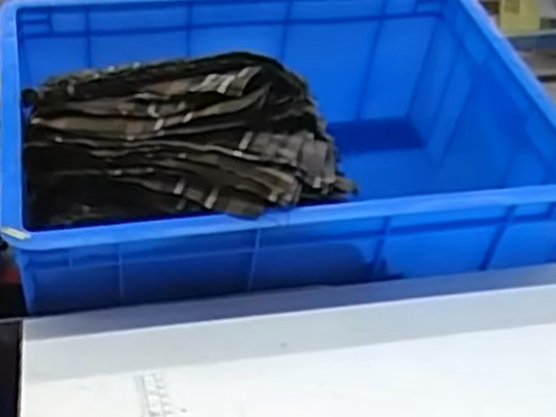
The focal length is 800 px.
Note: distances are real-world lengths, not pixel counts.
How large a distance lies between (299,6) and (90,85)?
1.014 ft

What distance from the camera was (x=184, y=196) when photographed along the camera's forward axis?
0.636 metres

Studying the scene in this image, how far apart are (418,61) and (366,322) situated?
0.454 meters

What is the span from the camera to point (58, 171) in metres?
0.652

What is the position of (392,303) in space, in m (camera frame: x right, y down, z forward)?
(0.094, 0.078, 0.674)

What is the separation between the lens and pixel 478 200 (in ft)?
2.279

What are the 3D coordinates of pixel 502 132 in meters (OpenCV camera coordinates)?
(0.237, -0.081, 0.877)

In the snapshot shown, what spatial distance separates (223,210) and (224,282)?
72 millimetres

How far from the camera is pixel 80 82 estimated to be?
696 millimetres

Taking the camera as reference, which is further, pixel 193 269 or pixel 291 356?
pixel 193 269

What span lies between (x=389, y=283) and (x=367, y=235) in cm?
5.4

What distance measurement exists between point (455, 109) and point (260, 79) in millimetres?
376

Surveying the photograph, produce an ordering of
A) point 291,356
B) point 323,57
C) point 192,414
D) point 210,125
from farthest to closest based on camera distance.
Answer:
1. point 323,57
2. point 210,125
3. point 291,356
4. point 192,414

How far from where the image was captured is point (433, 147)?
102.8cm

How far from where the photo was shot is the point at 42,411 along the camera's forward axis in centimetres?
51.7

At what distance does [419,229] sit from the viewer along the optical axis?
27.59 inches

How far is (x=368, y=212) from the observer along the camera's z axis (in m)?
0.662

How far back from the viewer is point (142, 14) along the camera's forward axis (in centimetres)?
86.7

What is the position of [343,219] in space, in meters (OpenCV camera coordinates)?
(0.053, 0.009, 0.664)

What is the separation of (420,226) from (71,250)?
0.295 metres

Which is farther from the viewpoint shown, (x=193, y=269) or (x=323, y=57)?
(x=323, y=57)

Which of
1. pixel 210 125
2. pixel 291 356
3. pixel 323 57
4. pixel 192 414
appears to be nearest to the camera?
pixel 192 414

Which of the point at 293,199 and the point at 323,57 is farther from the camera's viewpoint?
the point at 323,57
